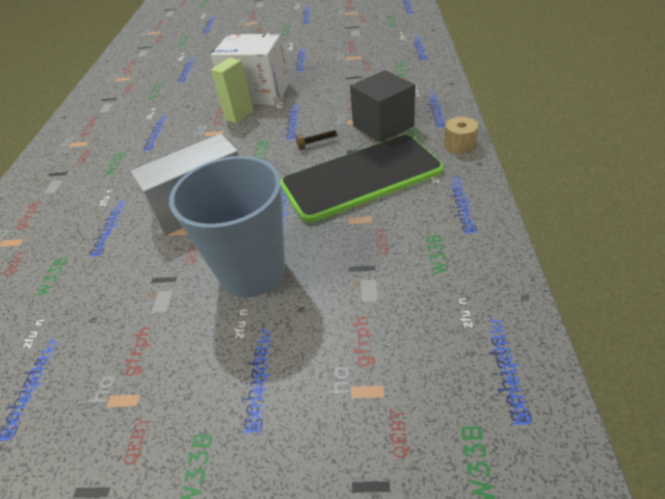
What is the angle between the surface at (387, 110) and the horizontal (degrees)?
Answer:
~90°.
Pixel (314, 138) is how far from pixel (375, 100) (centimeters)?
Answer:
~7.4 centimetres.
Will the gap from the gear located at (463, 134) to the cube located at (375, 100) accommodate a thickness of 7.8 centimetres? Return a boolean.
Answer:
False
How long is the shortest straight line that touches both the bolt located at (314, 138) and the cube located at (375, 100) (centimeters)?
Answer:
~2.7 centimetres.
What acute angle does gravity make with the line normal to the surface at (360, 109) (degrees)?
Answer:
~90°.
